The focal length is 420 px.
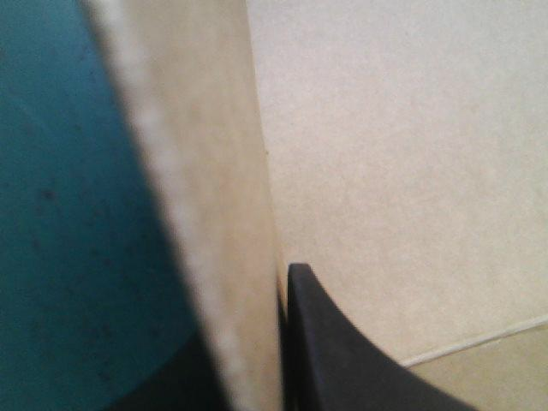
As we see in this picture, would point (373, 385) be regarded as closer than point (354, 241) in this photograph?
Yes

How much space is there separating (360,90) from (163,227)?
92 mm

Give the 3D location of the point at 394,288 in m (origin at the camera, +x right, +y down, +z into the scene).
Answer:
(0.052, 0.044, 0.178)

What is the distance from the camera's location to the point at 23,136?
148mm

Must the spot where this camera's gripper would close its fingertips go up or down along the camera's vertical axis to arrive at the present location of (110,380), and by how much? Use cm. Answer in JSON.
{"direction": "down", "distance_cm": 4.6}

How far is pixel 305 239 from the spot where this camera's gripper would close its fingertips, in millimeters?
52

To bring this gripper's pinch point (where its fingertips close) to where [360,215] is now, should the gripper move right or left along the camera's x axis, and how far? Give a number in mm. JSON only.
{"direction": "right", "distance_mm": 35}

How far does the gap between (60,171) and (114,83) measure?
37mm

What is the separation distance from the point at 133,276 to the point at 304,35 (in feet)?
0.37

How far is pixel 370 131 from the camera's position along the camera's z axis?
0.547ft

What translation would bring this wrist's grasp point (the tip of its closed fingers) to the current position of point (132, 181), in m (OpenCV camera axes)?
(-0.052, -0.032, 0.036)

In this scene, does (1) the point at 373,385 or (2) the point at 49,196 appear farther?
(2) the point at 49,196

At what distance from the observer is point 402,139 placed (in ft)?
0.56

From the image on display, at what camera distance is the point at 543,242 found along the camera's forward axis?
0.19 meters

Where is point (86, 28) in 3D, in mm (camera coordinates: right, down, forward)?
(-62, -53, 144)

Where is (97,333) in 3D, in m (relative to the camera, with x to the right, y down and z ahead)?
(-0.067, 0.058, 0.165)

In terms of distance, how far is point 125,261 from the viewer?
161 millimetres

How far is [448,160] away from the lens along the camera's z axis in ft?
0.57

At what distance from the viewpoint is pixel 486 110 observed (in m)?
0.17

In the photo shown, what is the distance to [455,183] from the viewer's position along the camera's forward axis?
175 millimetres

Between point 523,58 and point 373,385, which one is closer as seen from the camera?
point 373,385

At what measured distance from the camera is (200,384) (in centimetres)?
6.5

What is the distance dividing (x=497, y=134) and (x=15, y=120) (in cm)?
18.2

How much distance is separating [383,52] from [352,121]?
28mm

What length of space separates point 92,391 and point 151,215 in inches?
2.96
